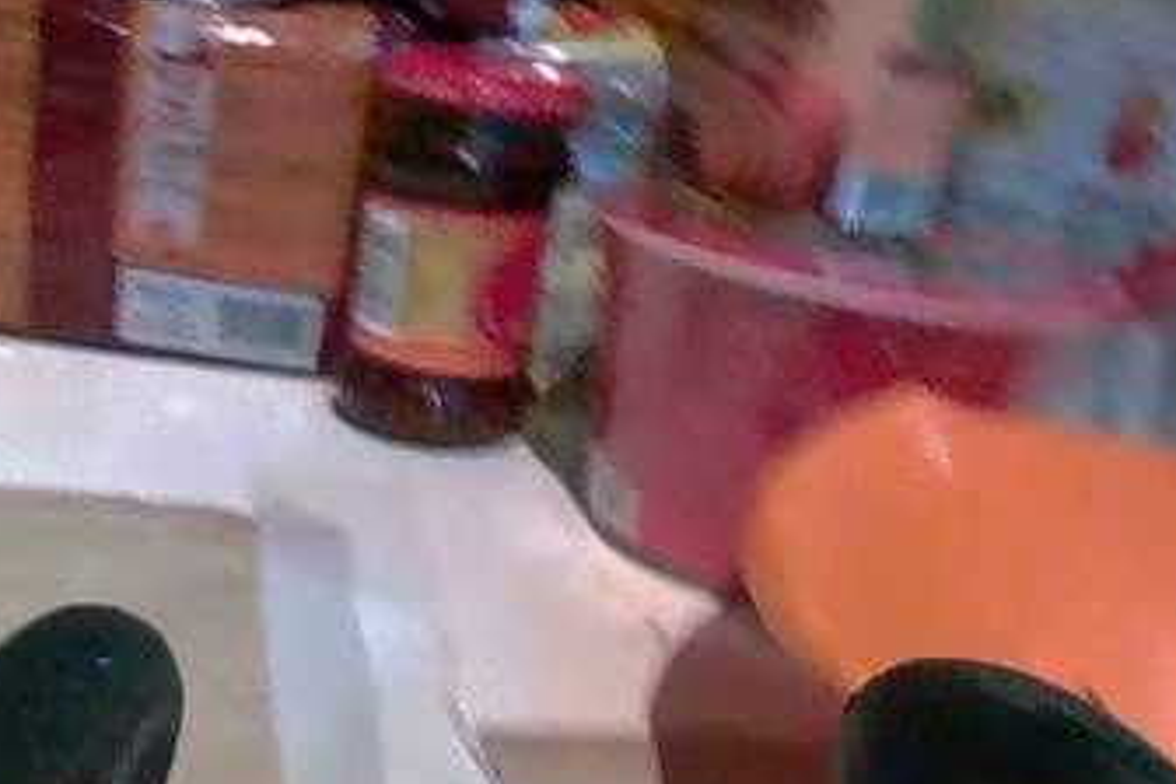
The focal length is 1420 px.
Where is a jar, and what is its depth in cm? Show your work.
Position in the image: (467, 127)
Endpoints: (412, 438), (490, 47)
Apparent span = √((490 - 412)² + (438 - 47)²) = 399 px
True span ≈ 11.1 cm
Distance from the camera = focal length × true span / apparent span = 1420 × 11.1 / 399 = 39.5 cm
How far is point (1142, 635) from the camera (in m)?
0.28
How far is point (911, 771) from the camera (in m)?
0.10
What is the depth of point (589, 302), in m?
0.42
